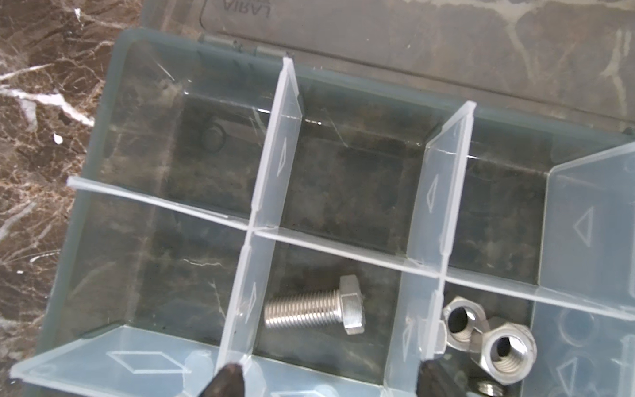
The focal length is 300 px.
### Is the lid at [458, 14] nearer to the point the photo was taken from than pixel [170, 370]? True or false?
false

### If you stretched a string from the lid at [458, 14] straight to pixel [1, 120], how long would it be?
About 10.8 in, straight-line.

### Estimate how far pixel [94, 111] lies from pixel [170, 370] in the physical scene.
Close to 5.7 in.

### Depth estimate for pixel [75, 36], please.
7.4 in, roughly.

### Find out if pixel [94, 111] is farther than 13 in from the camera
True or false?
false

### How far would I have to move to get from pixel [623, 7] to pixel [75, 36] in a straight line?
12.9 in

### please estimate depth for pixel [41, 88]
Pixel [41, 88] sits about 7.3 in away.

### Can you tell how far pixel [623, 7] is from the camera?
It's roughly 6.8 in from the lens.

